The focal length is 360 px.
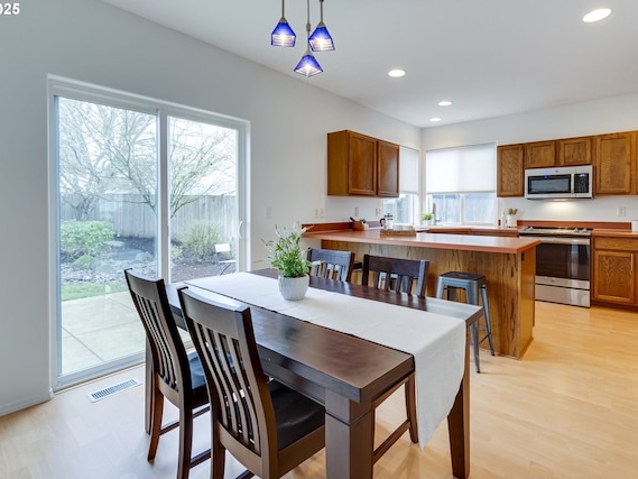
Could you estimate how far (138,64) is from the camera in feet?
8.71

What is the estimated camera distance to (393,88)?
4.14 meters

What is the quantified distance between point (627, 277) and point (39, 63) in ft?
18.7

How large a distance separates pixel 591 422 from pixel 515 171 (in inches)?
151

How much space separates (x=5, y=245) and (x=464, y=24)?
3.42m

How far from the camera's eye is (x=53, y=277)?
2.39m

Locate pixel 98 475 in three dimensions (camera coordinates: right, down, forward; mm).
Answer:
(-1023, 1093, 1694)

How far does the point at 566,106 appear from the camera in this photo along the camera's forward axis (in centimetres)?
475

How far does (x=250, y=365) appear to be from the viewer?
1062mm

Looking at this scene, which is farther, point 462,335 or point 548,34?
point 548,34

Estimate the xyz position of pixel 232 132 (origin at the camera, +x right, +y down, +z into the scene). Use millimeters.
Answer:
(-806, -1000, 3394)

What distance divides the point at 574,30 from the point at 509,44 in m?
0.45

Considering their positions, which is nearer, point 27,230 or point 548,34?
point 27,230

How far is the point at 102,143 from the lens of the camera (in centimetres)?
260

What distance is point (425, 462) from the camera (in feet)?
5.64

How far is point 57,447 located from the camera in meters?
1.88

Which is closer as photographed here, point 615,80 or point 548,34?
point 548,34

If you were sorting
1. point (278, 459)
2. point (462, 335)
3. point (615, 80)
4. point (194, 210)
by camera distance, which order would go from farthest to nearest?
point (615, 80)
point (194, 210)
point (462, 335)
point (278, 459)

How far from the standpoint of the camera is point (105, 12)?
2480mm

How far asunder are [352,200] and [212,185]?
2.09m

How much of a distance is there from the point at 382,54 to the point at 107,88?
2255mm

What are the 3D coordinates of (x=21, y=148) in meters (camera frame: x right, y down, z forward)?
(-1.77, -0.54, 2.18)

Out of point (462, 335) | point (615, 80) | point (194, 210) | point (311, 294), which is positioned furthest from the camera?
point (615, 80)
